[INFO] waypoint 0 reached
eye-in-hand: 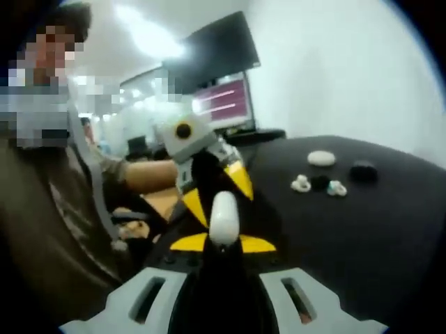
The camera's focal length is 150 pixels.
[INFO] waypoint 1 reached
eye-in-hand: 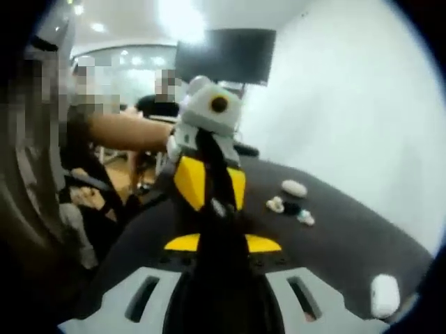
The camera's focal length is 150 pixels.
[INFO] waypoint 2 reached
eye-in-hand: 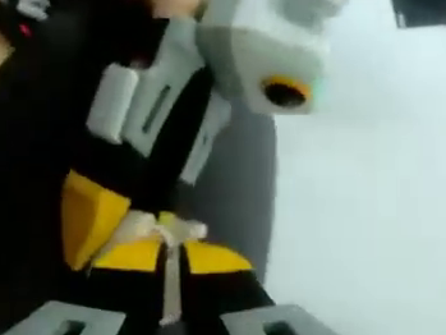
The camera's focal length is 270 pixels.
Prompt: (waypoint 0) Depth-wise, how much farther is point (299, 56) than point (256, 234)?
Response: 0.515 metres

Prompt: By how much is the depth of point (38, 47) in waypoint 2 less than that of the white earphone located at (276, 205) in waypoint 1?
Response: 0.119 metres

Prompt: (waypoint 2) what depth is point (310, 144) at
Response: 0.841 metres

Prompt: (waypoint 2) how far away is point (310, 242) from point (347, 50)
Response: 0.794 metres

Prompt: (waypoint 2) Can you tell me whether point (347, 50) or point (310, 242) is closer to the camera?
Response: point (310, 242)

